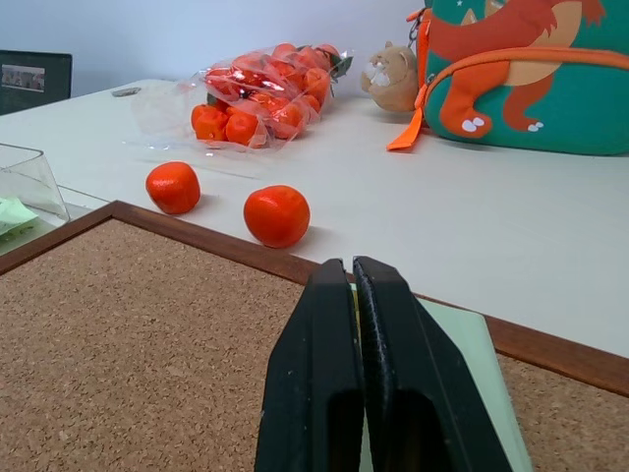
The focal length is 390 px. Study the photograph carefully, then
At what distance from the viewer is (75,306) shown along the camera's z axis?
194 mm

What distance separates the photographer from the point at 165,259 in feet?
0.742

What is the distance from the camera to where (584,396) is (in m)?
0.138

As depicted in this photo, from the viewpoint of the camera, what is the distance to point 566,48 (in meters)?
0.330

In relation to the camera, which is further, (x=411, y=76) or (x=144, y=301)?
(x=411, y=76)

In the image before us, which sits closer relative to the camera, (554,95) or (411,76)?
(554,95)

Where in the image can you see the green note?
[463, 343]

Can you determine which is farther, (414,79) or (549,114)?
(414,79)

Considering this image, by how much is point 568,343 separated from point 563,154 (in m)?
0.271

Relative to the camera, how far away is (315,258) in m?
0.239

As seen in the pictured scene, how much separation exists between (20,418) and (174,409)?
0.057m

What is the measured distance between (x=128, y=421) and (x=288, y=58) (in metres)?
0.453

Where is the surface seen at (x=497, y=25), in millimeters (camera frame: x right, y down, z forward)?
(170, -191, 348)

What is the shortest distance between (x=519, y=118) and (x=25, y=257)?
1.333 ft

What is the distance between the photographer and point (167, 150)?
1.348 feet

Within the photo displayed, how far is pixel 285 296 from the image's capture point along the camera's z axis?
193mm

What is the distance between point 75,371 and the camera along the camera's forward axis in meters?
0.159

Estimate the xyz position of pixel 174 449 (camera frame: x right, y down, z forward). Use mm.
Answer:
(-46, 72, 129)
